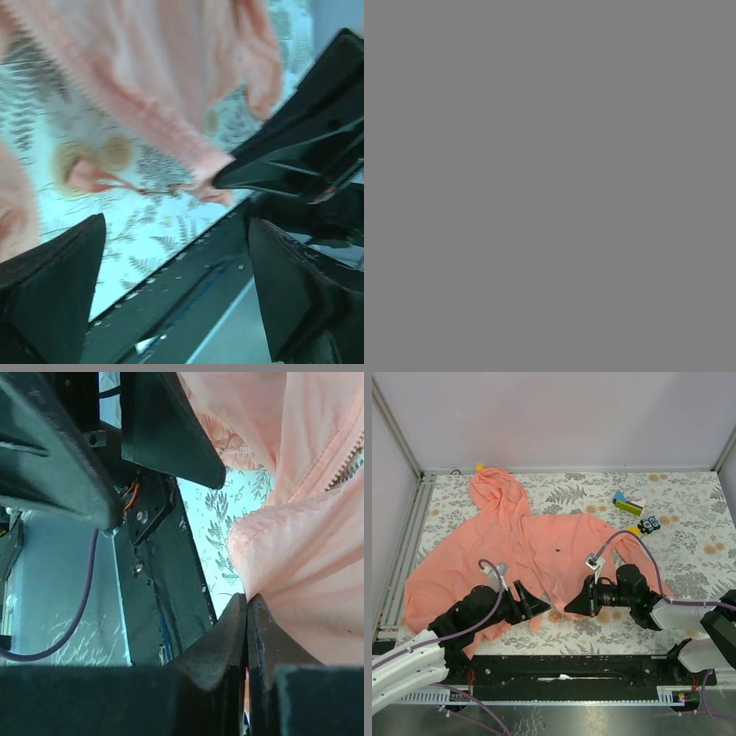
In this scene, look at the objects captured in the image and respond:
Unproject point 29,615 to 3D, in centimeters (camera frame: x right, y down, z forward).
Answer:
(-25.2, 10.5, 68.1)

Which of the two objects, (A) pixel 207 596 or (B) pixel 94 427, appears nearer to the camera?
(B) pixel 94 427

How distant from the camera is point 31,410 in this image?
0.480ft

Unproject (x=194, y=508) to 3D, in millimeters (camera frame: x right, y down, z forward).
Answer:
(13, -43, 351)

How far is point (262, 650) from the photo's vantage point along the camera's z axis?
0.09 m

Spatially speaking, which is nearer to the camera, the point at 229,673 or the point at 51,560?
the point at 229,673

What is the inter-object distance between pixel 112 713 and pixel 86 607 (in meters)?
0.48

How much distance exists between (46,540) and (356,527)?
0.63 m

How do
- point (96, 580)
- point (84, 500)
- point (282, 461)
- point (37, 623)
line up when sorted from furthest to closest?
point (37, 623) > point (96, 580) > point (282, 461) > point (84, 500)

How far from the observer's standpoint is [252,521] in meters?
0.17

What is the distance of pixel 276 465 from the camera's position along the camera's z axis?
23.5cm

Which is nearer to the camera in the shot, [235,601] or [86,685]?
[86,685]

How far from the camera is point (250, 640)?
0.10 meters

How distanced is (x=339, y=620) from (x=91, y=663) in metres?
0.33

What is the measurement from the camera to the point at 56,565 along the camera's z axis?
2.064ft

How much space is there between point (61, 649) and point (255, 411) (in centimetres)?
41.1

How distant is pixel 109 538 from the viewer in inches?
19.07

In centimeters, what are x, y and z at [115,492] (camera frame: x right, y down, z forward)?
(-2.4, -2.3, 14.7)

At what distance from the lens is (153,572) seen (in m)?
0.38

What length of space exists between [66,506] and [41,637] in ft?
1.62

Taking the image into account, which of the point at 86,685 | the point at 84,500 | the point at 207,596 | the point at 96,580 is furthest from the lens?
the point at 96,580

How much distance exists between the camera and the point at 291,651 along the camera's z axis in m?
0.08
